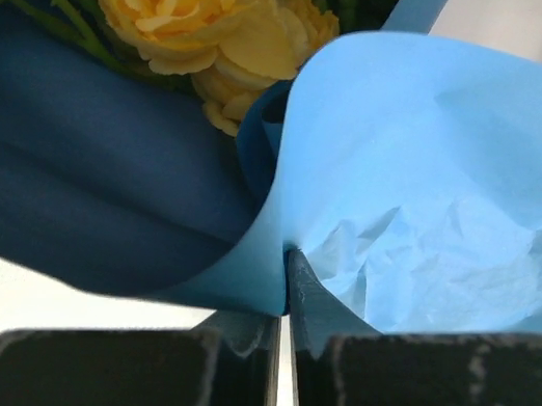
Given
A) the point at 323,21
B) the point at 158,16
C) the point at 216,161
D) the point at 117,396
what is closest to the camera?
the point at 117,396

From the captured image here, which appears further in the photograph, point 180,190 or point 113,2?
point 180,190

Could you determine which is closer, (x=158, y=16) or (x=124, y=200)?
(x=158, y=16)

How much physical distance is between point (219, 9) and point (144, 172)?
62 mm

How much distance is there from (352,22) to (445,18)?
0.491 feet

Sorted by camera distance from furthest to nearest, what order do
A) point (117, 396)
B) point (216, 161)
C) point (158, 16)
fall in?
point (216, 161)
point (158, 16)
point (117, 396)

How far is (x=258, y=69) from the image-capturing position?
11.2 centimetres

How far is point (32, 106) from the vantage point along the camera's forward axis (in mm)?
126

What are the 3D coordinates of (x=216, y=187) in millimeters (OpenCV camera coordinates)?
(-19, -6, 146)

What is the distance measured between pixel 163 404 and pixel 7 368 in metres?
0.012

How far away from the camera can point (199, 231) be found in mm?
143

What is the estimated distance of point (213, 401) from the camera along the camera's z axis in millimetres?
33

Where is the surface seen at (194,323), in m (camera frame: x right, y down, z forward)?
(-0.047, 0.074, 0.246)

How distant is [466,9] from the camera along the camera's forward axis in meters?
0.270

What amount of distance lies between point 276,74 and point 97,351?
96 millimetres

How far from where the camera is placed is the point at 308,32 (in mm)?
122

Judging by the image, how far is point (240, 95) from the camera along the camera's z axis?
12.6 cm

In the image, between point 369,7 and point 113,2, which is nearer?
point 113,2

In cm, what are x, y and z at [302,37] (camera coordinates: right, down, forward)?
(1.0, -4.9, 11.6)

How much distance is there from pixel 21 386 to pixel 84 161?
11.5 cm

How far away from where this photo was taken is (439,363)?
28 millimetres

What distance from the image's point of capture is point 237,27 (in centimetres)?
10.7
